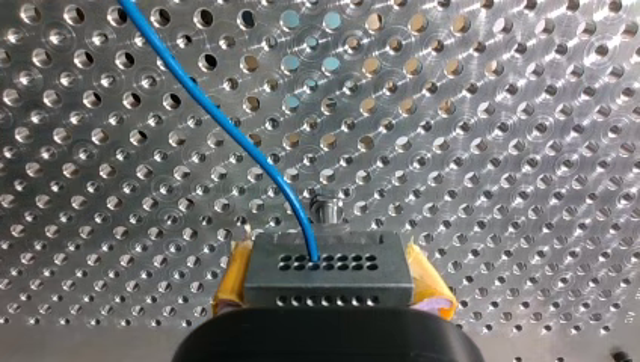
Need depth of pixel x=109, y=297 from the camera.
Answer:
29.2 cm.
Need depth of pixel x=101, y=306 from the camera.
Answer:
29.5 cm.
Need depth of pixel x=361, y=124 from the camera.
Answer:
23.8 cm.
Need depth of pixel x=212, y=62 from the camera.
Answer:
22.8 cm.
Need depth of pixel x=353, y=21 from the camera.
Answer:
21.4 cm.
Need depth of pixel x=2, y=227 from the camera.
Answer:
26.6 cm.
